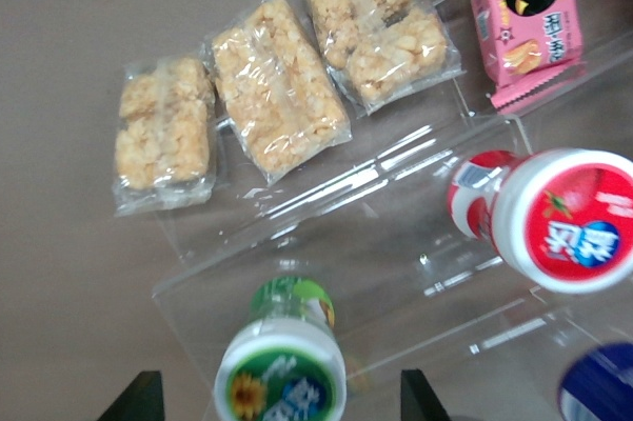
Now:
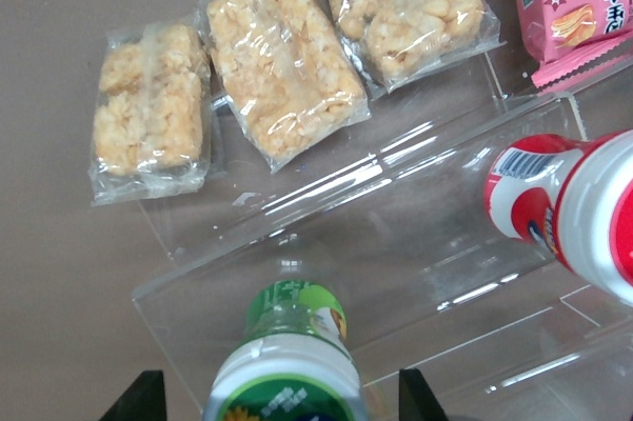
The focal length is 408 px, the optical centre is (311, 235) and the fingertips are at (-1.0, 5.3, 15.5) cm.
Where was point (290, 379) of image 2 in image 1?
[283, 350]
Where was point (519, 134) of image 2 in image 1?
[478, 149]
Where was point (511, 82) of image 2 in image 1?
[477, 101]
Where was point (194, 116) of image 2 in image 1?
[201, 137]
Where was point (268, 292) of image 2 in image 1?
[267, 286]
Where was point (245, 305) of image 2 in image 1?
[248, 298]
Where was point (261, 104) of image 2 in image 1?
[259, 126]
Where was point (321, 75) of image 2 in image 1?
[310, 102]
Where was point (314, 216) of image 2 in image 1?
[306, 221]
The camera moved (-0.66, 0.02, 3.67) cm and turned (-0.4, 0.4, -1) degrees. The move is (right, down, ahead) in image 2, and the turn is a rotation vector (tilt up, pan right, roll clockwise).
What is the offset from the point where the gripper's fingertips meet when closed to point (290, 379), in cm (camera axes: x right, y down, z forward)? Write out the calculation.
Same point in image 1: (283, 350)
Lens distortion: small
With the camera's turn undone = (283, 350) rotated by (0.4, -0.4, 1) degrees = (278, 346)
Shift in y = 346 - 379 = -33 px
Pixels from centre = 346 - 235 = 111 px
Depth = (focal length * move down - pixels from centre * move ahead) / shift = (408 * 0.02 - 111 * 3.67) / (-33) = (8.16 - 407.37) / (-33) = -399.21 / (-33) = 12.1 cm
Right of the camera = (x - centre x) * depth / focal length = (290 - 311) * 12.1 / 408 = -0.6 cm
Down from the camera = (y - centre y) * depth / focal length = (379 - 235) * 12.1 / 408 = 4.3 cm
Offset = (right, down, depth) - fingertips = (-0.6, 4.3, 12.1) - (-1.0, 5.3, 15.5) = (0.4, -1.0, -3.4) cm
Is that point where the fingertips would close? maybe
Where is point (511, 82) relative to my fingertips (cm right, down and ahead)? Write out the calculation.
Same point in image 1: (477, 101)
Lens distortion: small
With the camera's turn undone = (477, 101) rotated by (0.4, -0.4, 1) degrees = (476, 101)
Shift in x = 476 - 511 = -35 px
Pixels from centre = 476 - 311 = 165 px
Depth = (focal length * move right - pixels from centre * move ahead) / shift = (408 * (-0.66) - 165 * 3.67) / (-35) = (-269.28 - 605.55) / (-35) = -874.83 / (-35) = 25.0 cm
Right of the camera: about 12.4 cm
Down from the camera: about -9.5 cm
Offset = (right, down, depth) - fingertips = (12.4, -9.5, 25.0) - (-1.0, 5.3, 15.5) = (13.4, -14.8, 9.5) cm
Is that point where the fingertips would close? no
